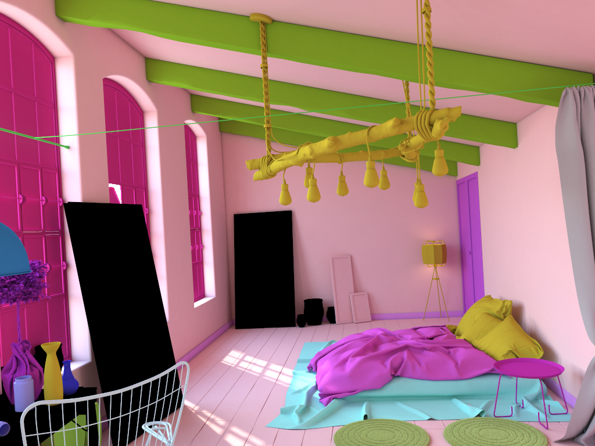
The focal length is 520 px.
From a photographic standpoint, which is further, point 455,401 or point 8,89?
point 455,401

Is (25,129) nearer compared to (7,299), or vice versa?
(7,299)

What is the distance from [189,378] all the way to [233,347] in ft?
5.41

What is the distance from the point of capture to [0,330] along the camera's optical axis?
13.0 ft

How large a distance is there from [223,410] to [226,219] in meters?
5.34

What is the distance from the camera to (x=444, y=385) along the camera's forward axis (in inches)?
209

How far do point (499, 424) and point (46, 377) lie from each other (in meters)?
3.67

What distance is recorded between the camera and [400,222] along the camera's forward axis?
32.4ft

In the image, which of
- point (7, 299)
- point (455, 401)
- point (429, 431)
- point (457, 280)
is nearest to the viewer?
point (7, 299)

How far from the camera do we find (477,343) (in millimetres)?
5917

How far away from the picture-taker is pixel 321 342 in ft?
27.0

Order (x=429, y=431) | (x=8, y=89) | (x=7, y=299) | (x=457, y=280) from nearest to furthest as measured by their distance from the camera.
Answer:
1. (x=7, y=299)
2. (x=8, y=89)
3. (x=429, y=431)
4. (x=457, y=280)

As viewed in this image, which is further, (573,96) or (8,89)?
(8,89)

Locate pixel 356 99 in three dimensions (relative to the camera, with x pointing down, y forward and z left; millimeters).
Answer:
(-1575, 6270, -718)

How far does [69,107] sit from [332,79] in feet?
9.09

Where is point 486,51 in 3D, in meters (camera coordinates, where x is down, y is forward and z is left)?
(-1.41, 4.08, -1.50)

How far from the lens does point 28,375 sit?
128 inches

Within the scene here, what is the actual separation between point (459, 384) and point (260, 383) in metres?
2.31

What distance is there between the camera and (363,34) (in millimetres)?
4260

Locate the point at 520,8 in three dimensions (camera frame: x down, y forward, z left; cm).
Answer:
(-140, 327, -142)

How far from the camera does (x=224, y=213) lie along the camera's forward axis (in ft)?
33.3

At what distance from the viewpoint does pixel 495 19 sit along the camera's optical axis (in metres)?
3.49

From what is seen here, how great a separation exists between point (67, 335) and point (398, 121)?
3.65 m
